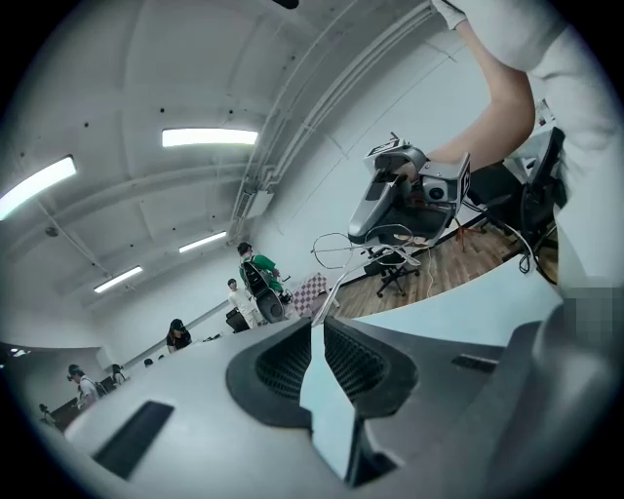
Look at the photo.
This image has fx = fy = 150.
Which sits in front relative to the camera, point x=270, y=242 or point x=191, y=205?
Point x=191, y=205
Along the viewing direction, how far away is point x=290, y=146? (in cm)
227 centimetres
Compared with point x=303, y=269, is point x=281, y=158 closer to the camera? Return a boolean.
True
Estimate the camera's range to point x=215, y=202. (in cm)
305 centimetres
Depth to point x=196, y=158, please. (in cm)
193 centimetres
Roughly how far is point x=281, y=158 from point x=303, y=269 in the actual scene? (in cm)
279 centimetres
